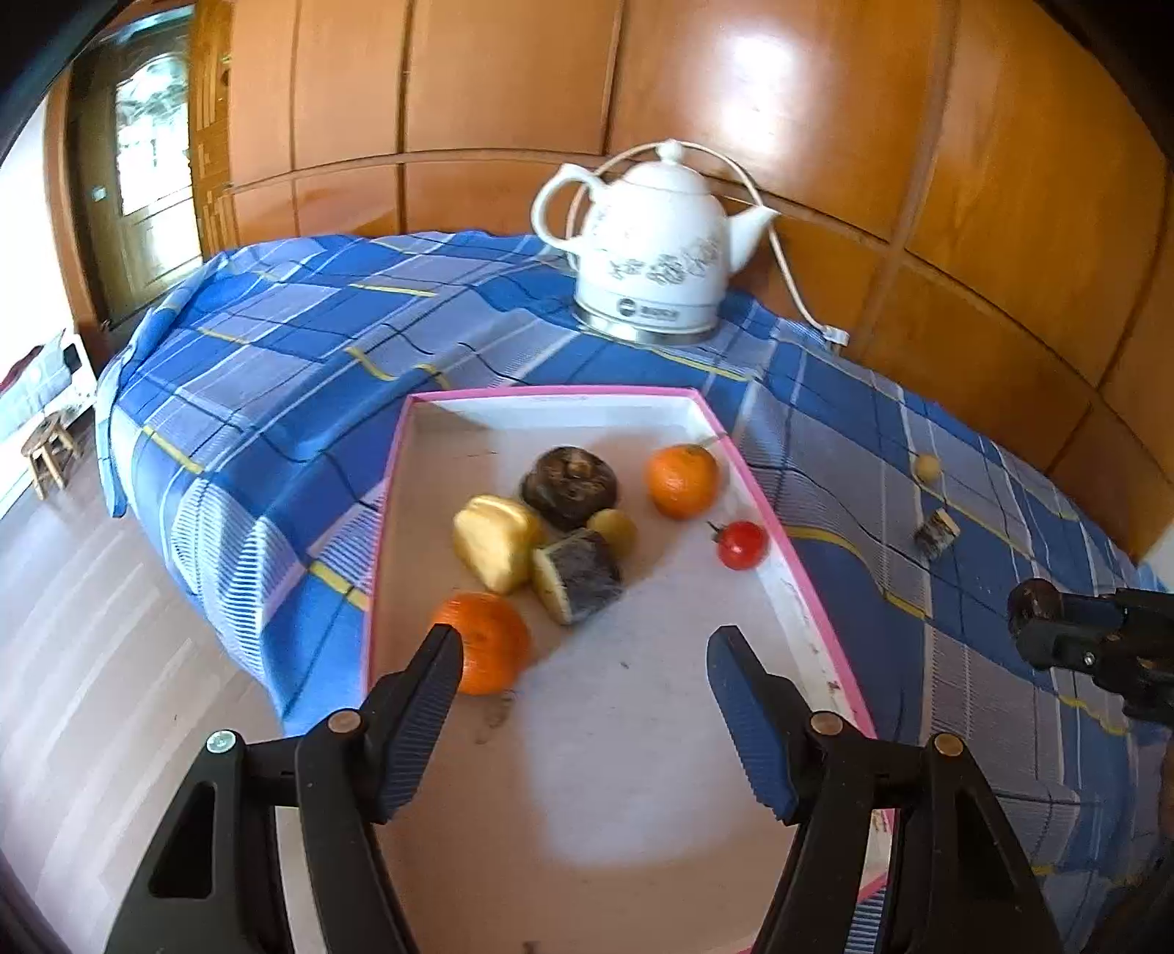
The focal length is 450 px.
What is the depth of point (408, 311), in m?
0.373
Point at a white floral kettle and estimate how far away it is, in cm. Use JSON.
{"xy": [658, 246], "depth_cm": 33.6}
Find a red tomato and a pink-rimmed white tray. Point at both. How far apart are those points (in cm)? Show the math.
Red tomato: pixel (743, 541), depth ≈ 21.3 cm
Pink-rimmed white tray: pixel (585, 813), depth ≈ 14.1 cm
Difference in the image plane ≈ 12.5 cm
Depth difference = 21.3 − 14.1 = 7.2 cm
Straight-line distance = √(difference in the image plane² + depth difference²) = √(12.5² + 7.2²) = 14.4 cm
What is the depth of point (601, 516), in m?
0.215
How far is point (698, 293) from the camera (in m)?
0.367
